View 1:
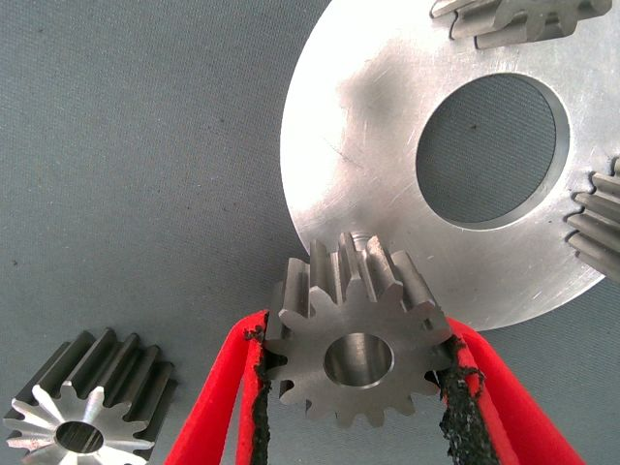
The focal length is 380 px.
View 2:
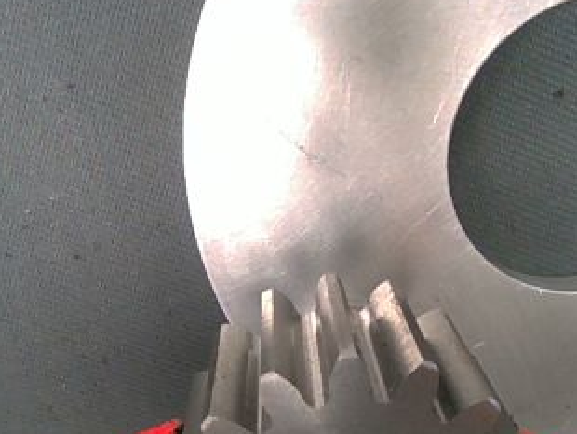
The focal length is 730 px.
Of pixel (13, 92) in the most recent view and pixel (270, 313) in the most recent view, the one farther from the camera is pixel (13, 92) in the most recent view.
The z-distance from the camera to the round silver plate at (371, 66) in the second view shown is 12 centimeters.
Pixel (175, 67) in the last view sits 12 centimeters from the camera.
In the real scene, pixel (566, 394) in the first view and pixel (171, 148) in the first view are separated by 20 centimeters, point to point.
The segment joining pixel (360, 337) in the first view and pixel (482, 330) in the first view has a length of 9 centimeters.
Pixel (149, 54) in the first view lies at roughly 11 centimeters from the camera.
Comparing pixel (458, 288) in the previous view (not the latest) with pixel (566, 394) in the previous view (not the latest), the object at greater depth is pixel (566, 394) in the previous view (not the latest).
